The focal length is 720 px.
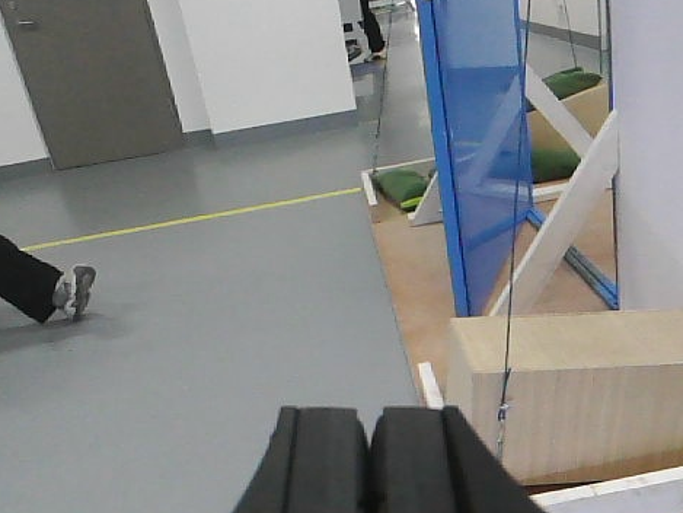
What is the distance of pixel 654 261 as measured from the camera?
1591 millimetres

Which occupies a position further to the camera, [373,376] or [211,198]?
[211,198]

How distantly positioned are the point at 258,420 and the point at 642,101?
3.820ft

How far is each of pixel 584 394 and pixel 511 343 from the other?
0.154 m

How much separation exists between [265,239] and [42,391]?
3.796ft

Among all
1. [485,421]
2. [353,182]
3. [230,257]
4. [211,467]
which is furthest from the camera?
[353,182]

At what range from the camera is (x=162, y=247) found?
3245 mm

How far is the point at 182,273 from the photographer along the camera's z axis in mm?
2892

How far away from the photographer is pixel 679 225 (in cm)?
143.1

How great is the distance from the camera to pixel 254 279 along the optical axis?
2.691 metres

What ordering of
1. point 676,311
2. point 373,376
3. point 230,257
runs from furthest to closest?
point 230,257
point 373,376
point 676,311

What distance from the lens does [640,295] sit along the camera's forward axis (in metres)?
1.708

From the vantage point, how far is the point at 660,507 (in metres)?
1.244

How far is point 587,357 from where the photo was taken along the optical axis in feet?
4.125

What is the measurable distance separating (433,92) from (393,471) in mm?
1693

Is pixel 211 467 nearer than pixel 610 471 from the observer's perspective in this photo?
No

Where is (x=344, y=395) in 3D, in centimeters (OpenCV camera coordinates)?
(0.7, 36.0, 185.4)

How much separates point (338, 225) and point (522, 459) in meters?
1.891

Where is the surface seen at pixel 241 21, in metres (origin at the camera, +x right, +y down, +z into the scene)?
(-0.637, -1.496, 4.651)

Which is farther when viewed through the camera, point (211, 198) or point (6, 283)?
point (211, 198)

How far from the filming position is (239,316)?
7.893 ft

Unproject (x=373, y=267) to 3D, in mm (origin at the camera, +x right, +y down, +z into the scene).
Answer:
(115, 40, 2598)

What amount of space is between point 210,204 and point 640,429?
281.6 cm
